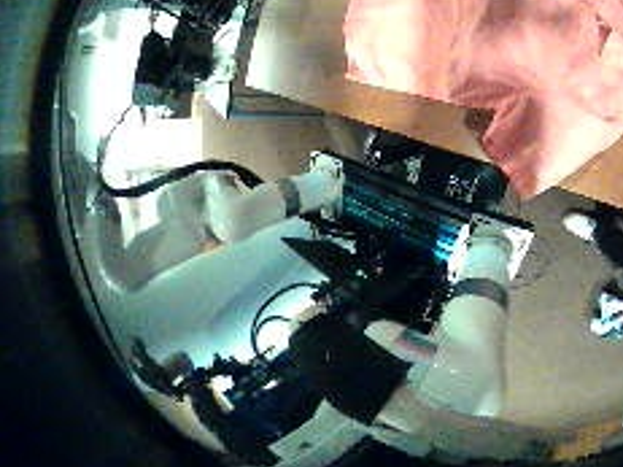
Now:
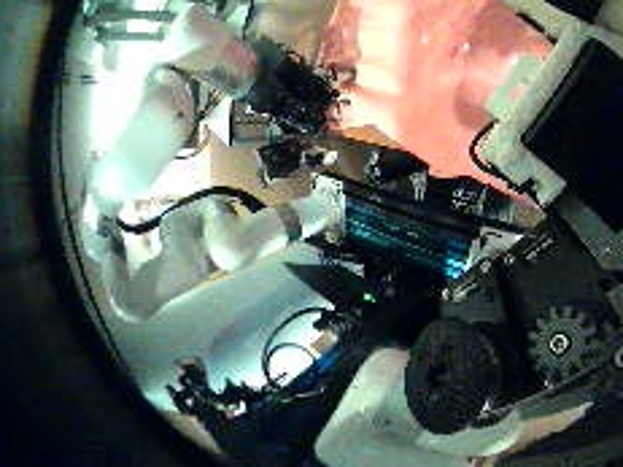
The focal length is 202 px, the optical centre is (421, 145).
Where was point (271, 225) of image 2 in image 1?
[271, 200]
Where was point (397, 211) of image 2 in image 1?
[393, 193]
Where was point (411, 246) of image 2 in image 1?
[405, 228]
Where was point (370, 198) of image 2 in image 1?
[368, 178]
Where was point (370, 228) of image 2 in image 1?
[367, 207]
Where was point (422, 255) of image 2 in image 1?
[414, 236]
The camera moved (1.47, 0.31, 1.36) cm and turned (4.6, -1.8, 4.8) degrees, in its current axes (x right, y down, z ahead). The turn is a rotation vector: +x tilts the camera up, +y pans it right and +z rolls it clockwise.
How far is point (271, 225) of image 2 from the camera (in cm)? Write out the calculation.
In image 1: (271, 200)
Lens distortion: too large to triangulate
Depth by eye ≈ 34.1 cm
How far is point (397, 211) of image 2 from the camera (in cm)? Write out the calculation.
In image 1: (393, 193)
Lens distortion: small
With the camera's turn undone = (393, 193) rotated by (-4.6, 1.8, -4.8) degrees = (404, 212)
Disparity in x = 404 − 397 = 7 px, too small to triangulate
Depth by eye ≈ 43.9 cm
